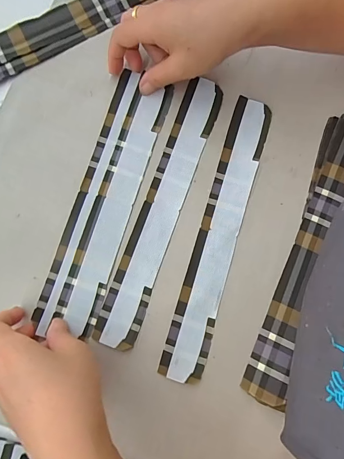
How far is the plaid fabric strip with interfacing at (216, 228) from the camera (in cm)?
29.5
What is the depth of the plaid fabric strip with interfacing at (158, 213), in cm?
30.1
